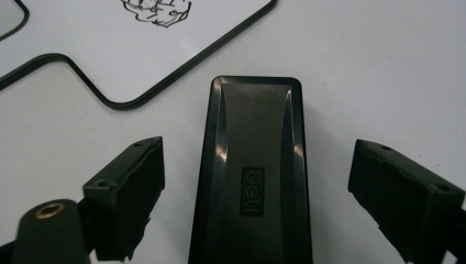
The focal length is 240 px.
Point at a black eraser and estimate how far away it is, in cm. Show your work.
Pixel: (253, 165)
Edges: (200, 169), (306, 169)
Apparent span = 306 - 200 = 106 px
Real span: about 4.8 cm
Distance = focal length * real span / apparent span = 240 * 4.8 / 106 = 10.9 cm
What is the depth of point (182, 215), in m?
0.125
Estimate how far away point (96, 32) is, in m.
0.181
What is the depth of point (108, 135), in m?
0.147
